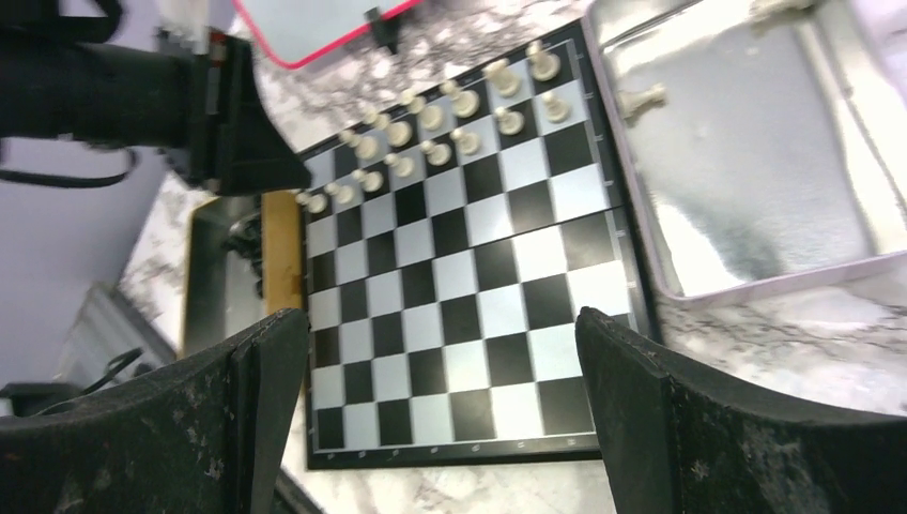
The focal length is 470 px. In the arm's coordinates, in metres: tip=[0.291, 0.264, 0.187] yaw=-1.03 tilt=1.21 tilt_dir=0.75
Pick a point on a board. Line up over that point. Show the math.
Board: pixel (461, 259)
Spot straight below the gripper: (579, 354)
Error right in the picture ≈ -0.075 m
Error up in the picture ≈ 0.069 m
Picture right, in the arm's axes = (cos(yaw), sin(yaw)) = (cos(-1.03), sin(-1.03)) = (0.515, -0.857)
Picture up, in the arm's axes = (-sin(yaw), cos(yaw)) = (0.857, 0.515)
Move = error right * picture right + error up * picture up = -0.075 * (0.515, -0.857) + 0.069 * (0.857, 0.515) = (0.021, 0.100) m
New position = tip + move = (0.291, 0.264) + (0.021, 0.100) = (0.312, 0.364) m
Length of the move = sqrt(0.021^2 + 0.100^2) = 0.102 m
Lined up already (within 0.02 m)? 0.102 >= 0.02, so no
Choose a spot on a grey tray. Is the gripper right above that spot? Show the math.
Grey tray: pixel (764, 160)
Spot straight below the gripper: (579, 354)
Error right in the picture ≈ 0.114 m
Error up in the picture ≈ 0.103 m
Picture right, in the arm's axes = (cos(yaw), sin(yaw)) = (cos(-1.03), sin(-1.03)) = (0.515, -0.857)
Picture up, in the arm's axes = (-sin(yaw), cos(yaw)) = (0.857, 0.515)
Move = error right * picture right + error up * picture up = 0.114 * (0.515, -0.857) + 0.103 * (0.857, 0.515) = (0.147, -0.045) m
New position = tip + move = (0.291, 0.264) + (0.147, -0.045) = (0.438, 0.219) m
Length of the move = sqrt(0.147^2 + (-0.045)^2) = 0.154 m
Lined up (within 0.02 m)? 0.154 >= 0.02, so no
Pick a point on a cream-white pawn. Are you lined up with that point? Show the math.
Cream-white pawn: pixel (511, 120)
Spot straight below the gripper: (579, 354)
Error right in the picture ≈ -0.027 m
Error up in the picture ≈ 0.160 m
Picture right, in the arm's axes = (cos(yaw), sin(yaw)) = (cos(-1.03), sin(-1.03)) = (0.515, -0.857)
Picture up, in the arm's axes = (-sin(yaw), cos(yaw)) = (0.857, 0.515)
Move = error right * picture right + error up * picture up = -0.027 * (0.515, -0.857) + 0.160 * (0.857, 0.515) = (0.123, 0.106) m
New position = tip + move = (0.291, 0.264) + (0.123, 0.106) = (0.414, 0.370) m
Length of the move = sqrt(0.123^2 + 0.106^2) = 0.162 m
Lined up (within 0.02 m)? 0.162 >= 0.02, so no
